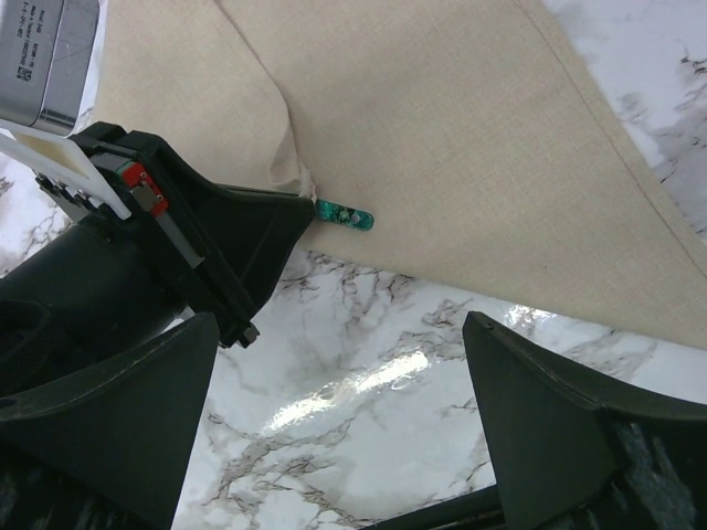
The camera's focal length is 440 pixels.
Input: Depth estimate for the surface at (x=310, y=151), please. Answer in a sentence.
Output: The distance from the camera to the surface at (x=310, y=151) comes out to 11.9 inches.
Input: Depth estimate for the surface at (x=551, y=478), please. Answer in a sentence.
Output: The distance from the camera to the surface at (x=551, y=478) comes out to 3.3 inches.
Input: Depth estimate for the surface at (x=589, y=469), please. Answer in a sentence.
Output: The distance from the camera to the surface at (x=589, y=469) comes out to 2.8 inches.
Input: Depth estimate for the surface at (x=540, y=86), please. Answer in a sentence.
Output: The distance from the camera to the surface at (x=540, y=86) comes out to 10.4 inches.
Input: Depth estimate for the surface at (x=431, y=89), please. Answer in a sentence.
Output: The distance from the camera to the surface at (x=431, y=89) comes out to 10.9 inches.
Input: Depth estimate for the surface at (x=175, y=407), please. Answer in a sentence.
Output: The distance from the camera to the surface at (x=175, y=407) comes out to 4.6 inches.
